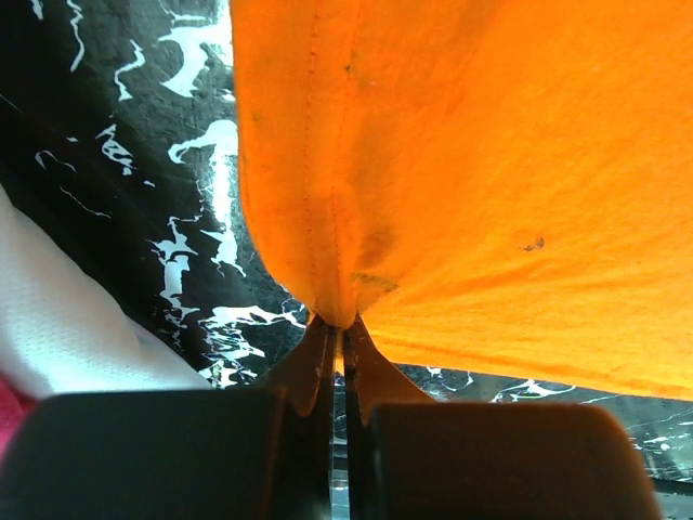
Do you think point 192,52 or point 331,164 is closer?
point 192,52

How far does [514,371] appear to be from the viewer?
17.4cm

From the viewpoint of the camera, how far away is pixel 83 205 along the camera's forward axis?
0.108 metres

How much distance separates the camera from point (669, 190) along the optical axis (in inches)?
3.90

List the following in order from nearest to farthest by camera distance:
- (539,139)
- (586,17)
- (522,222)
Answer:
(586,17)
(539,139)
(522,222)

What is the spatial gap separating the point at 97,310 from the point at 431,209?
0.270 feet

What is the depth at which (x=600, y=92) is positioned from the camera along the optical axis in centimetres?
8.0

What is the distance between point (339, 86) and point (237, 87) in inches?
0.77

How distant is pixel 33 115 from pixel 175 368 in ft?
0.253

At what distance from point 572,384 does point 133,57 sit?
0.647 ft

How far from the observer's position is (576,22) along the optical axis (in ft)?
0.229

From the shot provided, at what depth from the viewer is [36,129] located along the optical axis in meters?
0.090

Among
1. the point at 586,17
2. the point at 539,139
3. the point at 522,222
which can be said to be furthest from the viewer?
the point at 522,222

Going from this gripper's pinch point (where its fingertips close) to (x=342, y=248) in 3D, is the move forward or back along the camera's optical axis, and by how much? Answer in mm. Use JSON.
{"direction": "back", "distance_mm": 30}

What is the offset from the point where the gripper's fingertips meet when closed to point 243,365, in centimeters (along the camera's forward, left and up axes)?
(4.3, 4.6, -2.7)

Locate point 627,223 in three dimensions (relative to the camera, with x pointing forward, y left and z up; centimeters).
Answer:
(10.9, -7.3, 1.1)

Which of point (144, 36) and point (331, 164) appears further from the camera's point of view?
point (331, 164)

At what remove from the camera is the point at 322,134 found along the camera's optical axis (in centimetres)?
9.0

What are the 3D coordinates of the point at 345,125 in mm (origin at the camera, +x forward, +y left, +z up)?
(88, 0, 29)

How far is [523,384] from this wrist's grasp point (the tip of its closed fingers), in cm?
9.9

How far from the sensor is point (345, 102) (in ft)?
0.274

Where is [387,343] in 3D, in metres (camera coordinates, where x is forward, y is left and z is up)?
(0.110, -0.010, -0.021)

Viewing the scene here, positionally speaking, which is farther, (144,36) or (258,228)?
(258,228)

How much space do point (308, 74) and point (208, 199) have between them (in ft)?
0.141

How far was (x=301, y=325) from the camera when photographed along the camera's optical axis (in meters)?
0.157

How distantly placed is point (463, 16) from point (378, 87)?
0.062ft

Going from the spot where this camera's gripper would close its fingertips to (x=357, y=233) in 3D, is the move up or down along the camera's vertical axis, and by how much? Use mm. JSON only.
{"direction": "up", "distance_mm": 28}
